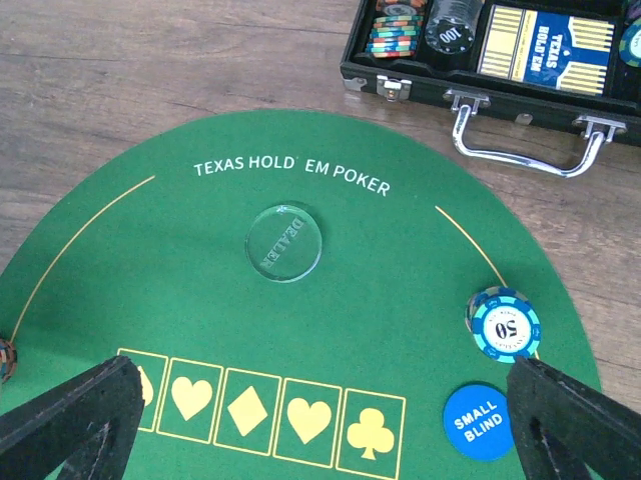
depth from camera for point [47, 64]
Point [47, 64] sits about 37.9 centimeters away.
I want the one farther from the camera, point [494, 302] or point [132, 133].
Point [132, 133] is further away.
Point [195, 134] closer than point [485, 321]?
no
is point [165, 328] closer than 40 centimeters to the camera
yes
How far off is point [165, 328] from point [195, 134]?
Around 16.6 centimeters, point to point.
For this image, is point [412, 244] less than 55 centimeters away from the camera?
yes
Using depth, how far is point [485, 321] from point [47, 64]?
The distance is about 45.2 centimeters.
If you stretched a string from point [132, 133] straight to point [494, 302], how long would it be?
approx 32.8 centimeters
